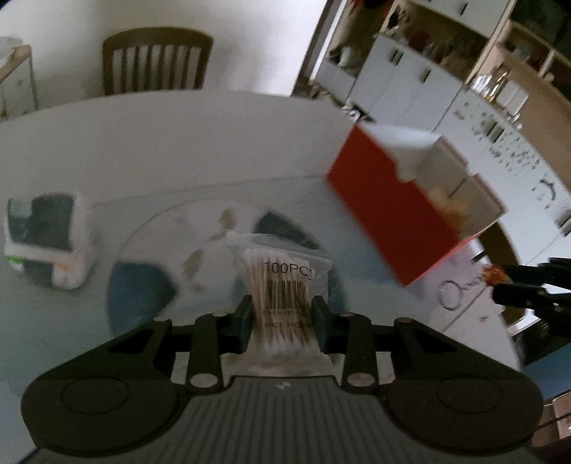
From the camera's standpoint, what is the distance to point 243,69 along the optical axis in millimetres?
1059

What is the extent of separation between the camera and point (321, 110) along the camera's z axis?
22.75 inches

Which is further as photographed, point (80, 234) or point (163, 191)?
point (163, 191)

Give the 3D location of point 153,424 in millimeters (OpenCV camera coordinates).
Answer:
(-26, 38, 40)

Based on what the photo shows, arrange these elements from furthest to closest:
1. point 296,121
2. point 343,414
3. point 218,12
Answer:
1. point 218,12
2. point 296,121
3. point 343,414

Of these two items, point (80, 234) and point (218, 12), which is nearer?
point (80, 234)

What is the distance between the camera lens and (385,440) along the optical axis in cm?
3.8

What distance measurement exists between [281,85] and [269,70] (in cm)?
11.9

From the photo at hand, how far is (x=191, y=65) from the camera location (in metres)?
0.889

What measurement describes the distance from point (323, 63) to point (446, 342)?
3222mm

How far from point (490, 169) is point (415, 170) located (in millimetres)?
1464

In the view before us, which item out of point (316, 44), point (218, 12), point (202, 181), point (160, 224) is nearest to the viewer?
point (160, 224)

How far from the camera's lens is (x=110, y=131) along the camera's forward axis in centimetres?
33.6

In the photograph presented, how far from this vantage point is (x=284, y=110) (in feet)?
1.704

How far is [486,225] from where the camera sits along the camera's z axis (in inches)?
16.05

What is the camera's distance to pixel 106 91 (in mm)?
789

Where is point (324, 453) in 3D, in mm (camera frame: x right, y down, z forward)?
(8, 40, 37)

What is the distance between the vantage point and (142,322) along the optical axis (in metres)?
0.207

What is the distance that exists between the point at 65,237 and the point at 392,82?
2469mm

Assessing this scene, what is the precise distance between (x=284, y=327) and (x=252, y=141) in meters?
0.354

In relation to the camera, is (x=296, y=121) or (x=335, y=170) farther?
(x=296, y=121)

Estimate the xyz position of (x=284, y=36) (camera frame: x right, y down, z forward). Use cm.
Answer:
(1.1, -93.1, 97.9)

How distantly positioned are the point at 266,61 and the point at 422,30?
6.149 ft
